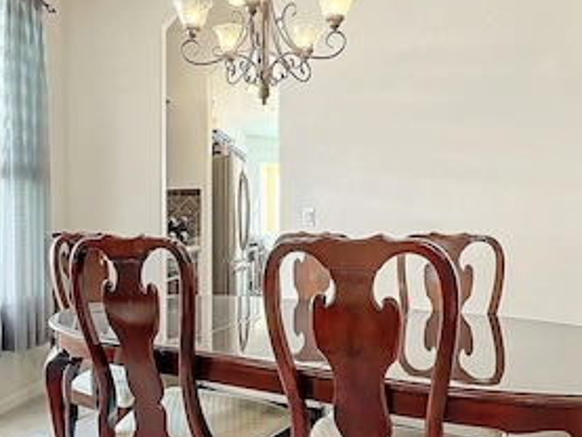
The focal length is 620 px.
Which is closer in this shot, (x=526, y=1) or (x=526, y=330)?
(x=526, y=330)

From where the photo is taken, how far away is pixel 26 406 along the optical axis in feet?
11.7

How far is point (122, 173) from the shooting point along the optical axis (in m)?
4.28

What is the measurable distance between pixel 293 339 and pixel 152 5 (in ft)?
10.1

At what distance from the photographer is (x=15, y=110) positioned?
341 cm

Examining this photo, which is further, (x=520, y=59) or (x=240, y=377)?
(x=520, y=59)

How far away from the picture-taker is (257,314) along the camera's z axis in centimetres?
251

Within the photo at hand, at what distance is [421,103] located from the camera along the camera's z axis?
13.1 feet

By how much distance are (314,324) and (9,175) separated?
2.59 meters

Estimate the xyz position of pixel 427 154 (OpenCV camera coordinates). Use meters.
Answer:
(0.83, -0.39, 3.96)

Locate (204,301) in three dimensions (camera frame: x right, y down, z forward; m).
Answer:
(-0.40, 0.38, 2.78)

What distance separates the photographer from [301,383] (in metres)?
1.55

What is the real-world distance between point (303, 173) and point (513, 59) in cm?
142

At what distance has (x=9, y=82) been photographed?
337cm

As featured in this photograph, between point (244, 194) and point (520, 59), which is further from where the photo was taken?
point (244, 194)

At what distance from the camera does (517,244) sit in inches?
153

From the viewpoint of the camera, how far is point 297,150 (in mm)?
4099

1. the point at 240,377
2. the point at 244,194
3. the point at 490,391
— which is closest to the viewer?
the point at 490,391

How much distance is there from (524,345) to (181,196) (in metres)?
4.06

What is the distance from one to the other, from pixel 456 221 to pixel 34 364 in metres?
2.80

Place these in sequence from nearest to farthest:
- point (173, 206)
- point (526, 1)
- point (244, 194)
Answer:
point (526, 1) < point (173, 206) < point (244, 194)

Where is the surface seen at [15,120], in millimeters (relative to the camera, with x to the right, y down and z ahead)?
(-1580, -558, 3406)

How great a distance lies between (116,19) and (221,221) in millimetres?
2776
